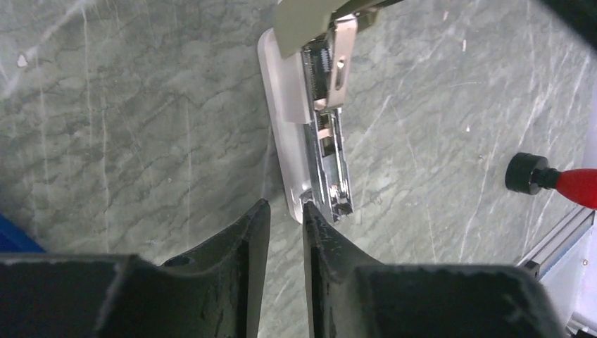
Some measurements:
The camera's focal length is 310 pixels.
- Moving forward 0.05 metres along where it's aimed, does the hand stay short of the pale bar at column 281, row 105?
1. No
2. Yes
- 1
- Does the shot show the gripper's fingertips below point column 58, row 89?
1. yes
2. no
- 1
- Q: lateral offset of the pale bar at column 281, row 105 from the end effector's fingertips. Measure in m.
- 0.002 metres left
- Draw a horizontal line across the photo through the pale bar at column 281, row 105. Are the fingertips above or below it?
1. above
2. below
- 2
